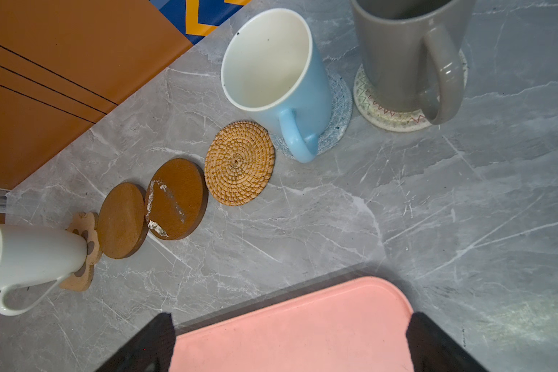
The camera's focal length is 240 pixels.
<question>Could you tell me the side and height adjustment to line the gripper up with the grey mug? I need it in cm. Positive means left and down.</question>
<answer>-7.9, -10.2</answer>
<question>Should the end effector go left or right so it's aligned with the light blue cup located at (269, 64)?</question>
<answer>left</answer>
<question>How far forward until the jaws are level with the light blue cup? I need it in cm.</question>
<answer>19.9</answer>
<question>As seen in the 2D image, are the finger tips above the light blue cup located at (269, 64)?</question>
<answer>no</answer>
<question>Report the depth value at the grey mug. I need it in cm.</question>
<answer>14.4</answer>
